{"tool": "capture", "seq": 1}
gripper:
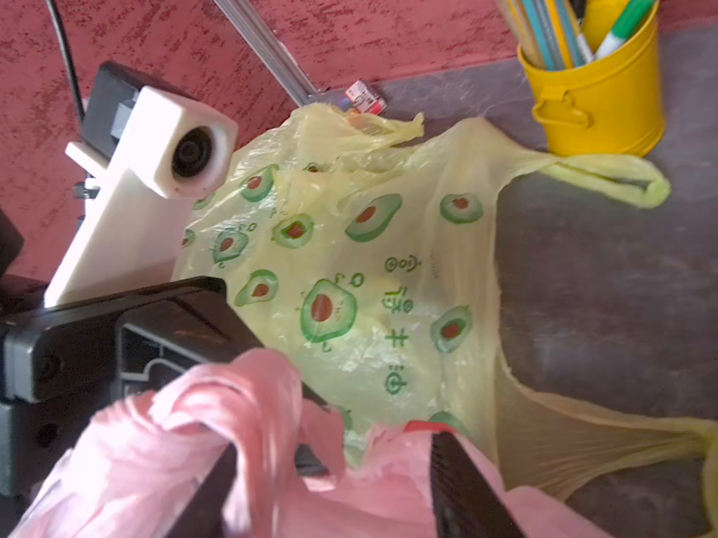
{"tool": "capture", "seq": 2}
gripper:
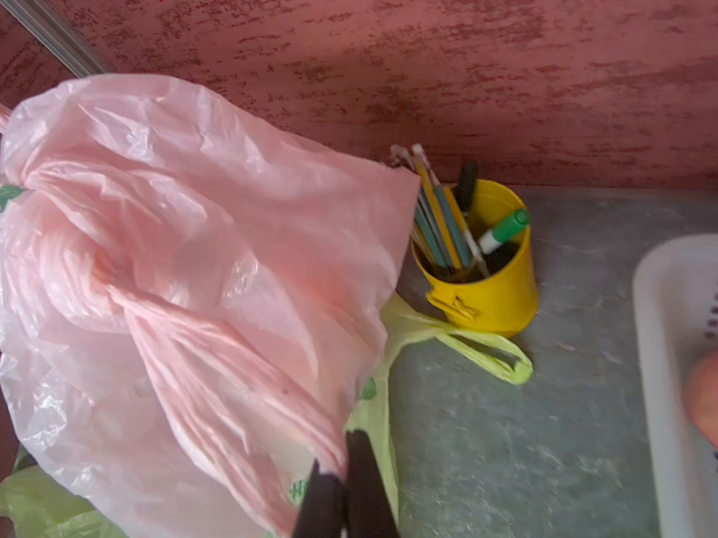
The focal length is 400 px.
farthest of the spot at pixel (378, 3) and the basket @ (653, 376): The spot at pixel (378, 3)
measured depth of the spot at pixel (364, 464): 86 mm
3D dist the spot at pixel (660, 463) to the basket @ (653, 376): 44 mm
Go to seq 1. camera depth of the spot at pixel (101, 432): 90 mm
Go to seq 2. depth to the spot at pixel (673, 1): 266 mm
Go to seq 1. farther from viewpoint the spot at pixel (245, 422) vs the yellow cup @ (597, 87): The yellow cup @ (597, 87)
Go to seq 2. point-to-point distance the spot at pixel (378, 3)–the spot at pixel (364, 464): 350 mm
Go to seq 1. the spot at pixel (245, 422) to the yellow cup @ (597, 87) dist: 334 mm
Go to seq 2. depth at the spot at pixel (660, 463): 234 mm
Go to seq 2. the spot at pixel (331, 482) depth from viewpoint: 81 mm
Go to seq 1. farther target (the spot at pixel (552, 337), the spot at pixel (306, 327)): The spot at pixel (306, 327)
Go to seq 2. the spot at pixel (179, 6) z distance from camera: 401 mm
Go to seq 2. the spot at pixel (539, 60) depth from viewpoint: 331 mm
